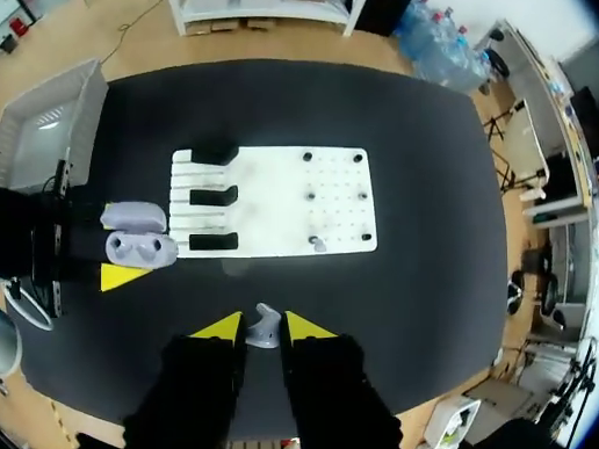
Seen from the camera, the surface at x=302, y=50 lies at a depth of 126.1 cm.
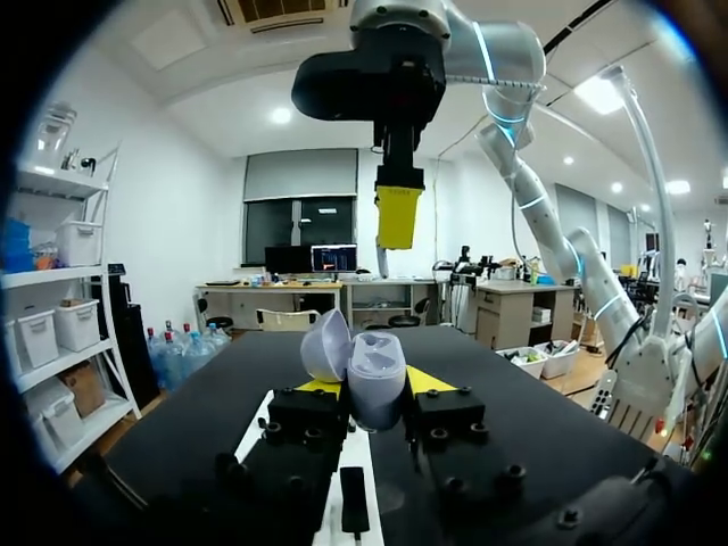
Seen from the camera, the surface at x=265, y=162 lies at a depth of 271.8 cm.
